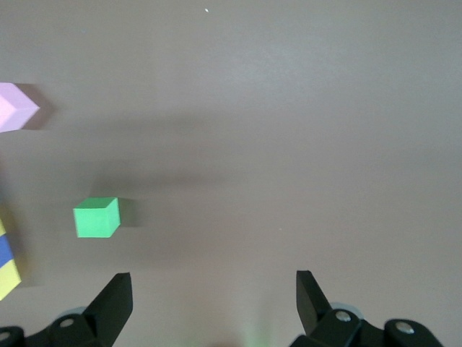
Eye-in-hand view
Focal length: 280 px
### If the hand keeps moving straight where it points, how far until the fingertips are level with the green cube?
358 mm.

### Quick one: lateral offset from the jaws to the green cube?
241 mm left.

